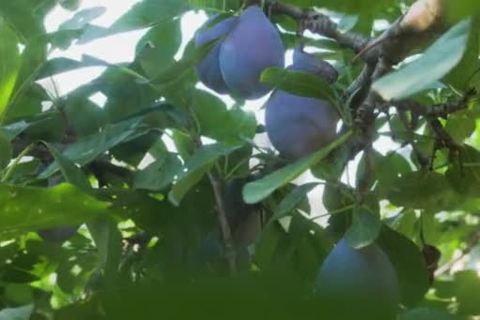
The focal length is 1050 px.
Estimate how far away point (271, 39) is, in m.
0.615
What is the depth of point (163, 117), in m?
0.691
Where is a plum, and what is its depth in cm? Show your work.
Location: (301, 113)
Endpoints: (291, 159), (314, 56)
Size in the image = √((314 − 291)² + (159 − 56)²) = 106 px
Actual size ≈ 5.9 cm
Depth = focal length × actual size ÷ size in the image = 1050 × 5.9 ÷ 106 = 58.4 cm
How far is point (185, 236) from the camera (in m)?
0.650
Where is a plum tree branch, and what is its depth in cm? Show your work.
Location: (437, 108)
Endpoints: (397, 107), (476, 94)
Size in the image = √((476 − 397)² + (107 − 94)²) = 80 px
Actual size ≈ 4.5 cm
Depth = focal length × actual size ÷ size in the image = 1050 × 4.5 ÷ 80 = 59.1 cm
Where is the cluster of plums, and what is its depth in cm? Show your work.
Location: (245, 82)
Endpoints: (210, 19), (326, 144)
Size in the image = √((326 − 210)² + (144 − 19)²) = 171 px
Actual size ≈ 9.9 cm
Depth = focal length × actual size ÷ size in the image = 1050 × 9.9 ÷ 171 = 60.8 cm
